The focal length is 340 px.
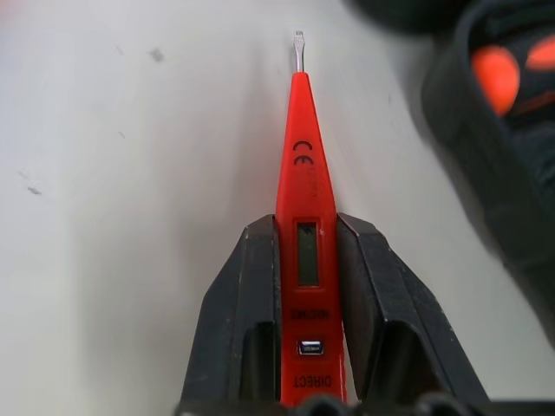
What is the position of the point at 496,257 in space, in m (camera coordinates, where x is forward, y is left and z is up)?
(0.109, -0.071, -0.015)

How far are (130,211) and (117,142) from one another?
2.4cm

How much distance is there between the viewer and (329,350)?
8.2cm

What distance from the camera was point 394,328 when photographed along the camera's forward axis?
0.061 m

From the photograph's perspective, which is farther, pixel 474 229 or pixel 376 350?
pixel 474 229

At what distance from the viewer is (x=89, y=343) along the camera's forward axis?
0.093 metres

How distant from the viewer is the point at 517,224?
0.316 ft

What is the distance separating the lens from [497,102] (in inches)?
4.13

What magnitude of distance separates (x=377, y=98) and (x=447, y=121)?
25 millimetres

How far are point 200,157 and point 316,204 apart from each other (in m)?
0.043

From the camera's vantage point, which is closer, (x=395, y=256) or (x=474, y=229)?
(x=395, y=256)

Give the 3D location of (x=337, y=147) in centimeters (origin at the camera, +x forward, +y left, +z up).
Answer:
(11.3, -2.0, 2.1)

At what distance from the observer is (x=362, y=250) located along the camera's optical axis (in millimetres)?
73

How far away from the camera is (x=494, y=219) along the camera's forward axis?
10.3cm

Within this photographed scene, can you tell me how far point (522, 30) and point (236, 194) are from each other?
0.110 meters

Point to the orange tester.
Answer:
(305, 251)

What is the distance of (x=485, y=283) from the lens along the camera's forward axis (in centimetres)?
10.7

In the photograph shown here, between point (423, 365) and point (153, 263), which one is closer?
point (423, 365)
